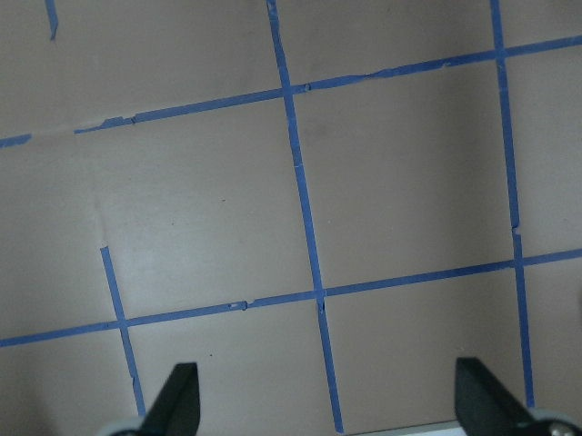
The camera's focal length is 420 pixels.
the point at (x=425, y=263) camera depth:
50.2cm
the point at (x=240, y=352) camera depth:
52.5cm
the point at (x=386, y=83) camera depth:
47.1cm
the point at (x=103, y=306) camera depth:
52.0cm
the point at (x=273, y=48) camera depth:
46.8cm
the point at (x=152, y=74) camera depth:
47.5cm
